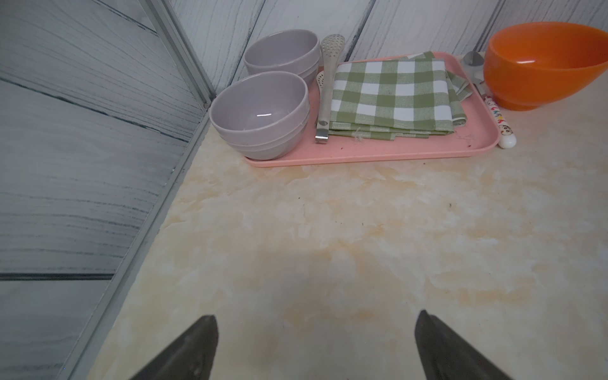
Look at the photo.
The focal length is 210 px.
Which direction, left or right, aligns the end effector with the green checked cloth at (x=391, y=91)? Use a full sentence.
For alignment with the green checked cloth at (x=391, y=91), the direction of travel is right.
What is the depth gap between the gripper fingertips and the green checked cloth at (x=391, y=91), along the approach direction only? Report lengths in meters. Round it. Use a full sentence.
The approach depth from the fingertips to the green checked cloth at (x=391, y=91) is about 0.25 meters.
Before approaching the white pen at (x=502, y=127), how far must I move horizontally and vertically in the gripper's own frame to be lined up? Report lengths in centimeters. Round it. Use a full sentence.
The in-plane displacement from the gripper axis to the white pen at (x=502, y=127) amounts to 21 centimeters right and 5 centimeters up.
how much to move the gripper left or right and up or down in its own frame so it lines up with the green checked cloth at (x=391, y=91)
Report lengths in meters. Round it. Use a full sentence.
In the tool frame, pointing the fingers straight at the green checked cloth at (x=391, y=91) calls for a shift of 0.11 meters right and 0.08 meters up.
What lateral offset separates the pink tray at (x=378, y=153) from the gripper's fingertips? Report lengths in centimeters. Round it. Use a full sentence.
Taken left-right from the claw, the pink tray at (x=378, y=153) is located 8 centimeters right.
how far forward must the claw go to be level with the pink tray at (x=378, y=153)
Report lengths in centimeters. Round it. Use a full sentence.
The forward distance from the fingertips along the tool axis to the pink tray at (x=378, y=153) is 18 centimeters.
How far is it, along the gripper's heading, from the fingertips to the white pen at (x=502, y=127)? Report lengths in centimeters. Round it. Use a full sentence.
The forward offset of the white pen at (x=502, y=127) from the gripper's fingertips along the gripper's axis is 18 centimeters.
